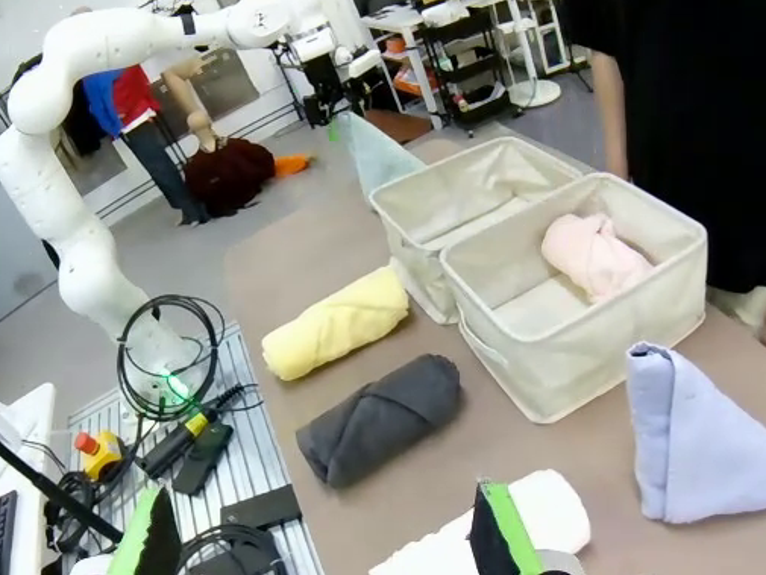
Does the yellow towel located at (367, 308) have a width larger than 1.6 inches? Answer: yes
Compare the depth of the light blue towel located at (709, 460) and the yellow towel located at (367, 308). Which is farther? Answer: the yellow towel
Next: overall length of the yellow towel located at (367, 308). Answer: 8.7 inches
